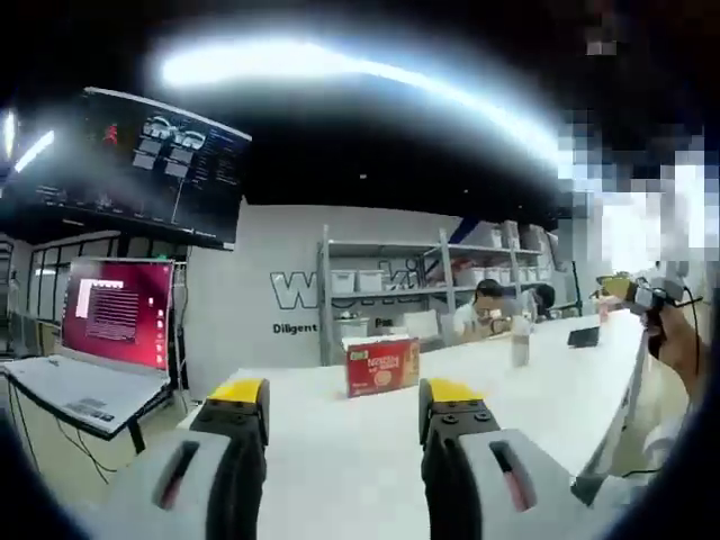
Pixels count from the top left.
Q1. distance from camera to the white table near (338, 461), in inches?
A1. About 11.7 in.

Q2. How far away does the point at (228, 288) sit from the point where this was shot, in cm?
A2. That's 247.2 cm.

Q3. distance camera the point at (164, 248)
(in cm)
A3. Looks like 282.1 cm.

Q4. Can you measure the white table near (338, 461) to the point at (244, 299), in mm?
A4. I'd say 2646 mm.

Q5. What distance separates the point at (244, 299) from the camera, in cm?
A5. Close to 262.7 cm.

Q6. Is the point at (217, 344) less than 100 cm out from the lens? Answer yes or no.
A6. no

